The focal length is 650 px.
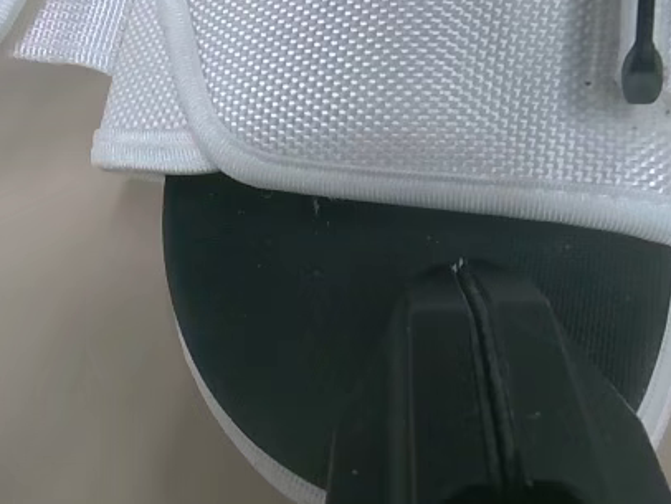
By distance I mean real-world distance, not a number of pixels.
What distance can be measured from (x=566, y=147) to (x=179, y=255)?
72 mm

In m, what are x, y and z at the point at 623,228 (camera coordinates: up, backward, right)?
(0.003, -0.086, 0.039)

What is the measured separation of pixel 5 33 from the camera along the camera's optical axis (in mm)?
147

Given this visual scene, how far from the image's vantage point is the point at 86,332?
0.144 m

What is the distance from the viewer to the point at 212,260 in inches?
4.76

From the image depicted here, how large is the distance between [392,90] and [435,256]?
2.6 centimetres

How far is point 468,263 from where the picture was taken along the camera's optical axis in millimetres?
93

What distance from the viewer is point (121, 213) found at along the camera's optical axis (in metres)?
0.161

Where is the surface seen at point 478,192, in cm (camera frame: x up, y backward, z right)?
(0.8, -9.1, 2.0)

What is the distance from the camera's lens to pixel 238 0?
118 mm

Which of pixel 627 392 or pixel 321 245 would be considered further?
pixel 321 245

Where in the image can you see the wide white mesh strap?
[420,28]

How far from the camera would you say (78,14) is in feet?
0.470

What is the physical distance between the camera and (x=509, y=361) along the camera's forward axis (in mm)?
64

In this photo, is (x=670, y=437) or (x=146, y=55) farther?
(x=146, y=55)

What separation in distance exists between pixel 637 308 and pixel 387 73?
0.051 metres

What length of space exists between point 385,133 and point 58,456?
0.089 metres
